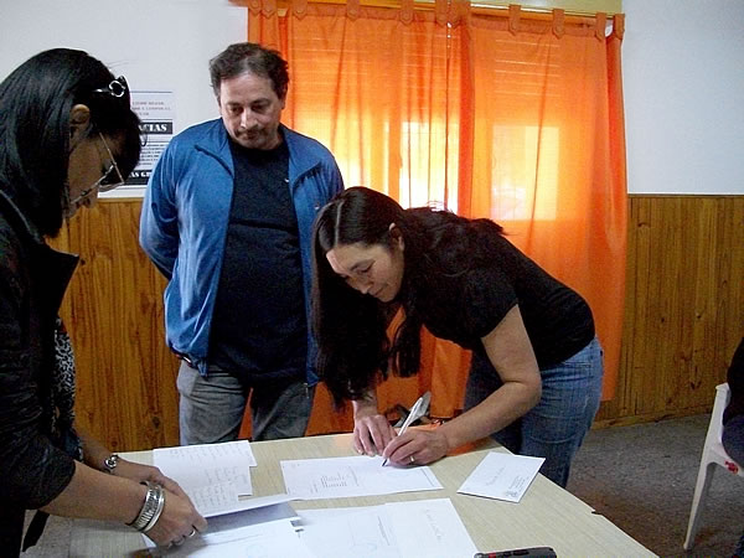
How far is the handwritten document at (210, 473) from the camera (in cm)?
131.7
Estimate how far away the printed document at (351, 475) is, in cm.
129.7
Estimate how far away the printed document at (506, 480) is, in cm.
129.4
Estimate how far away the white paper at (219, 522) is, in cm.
110.3
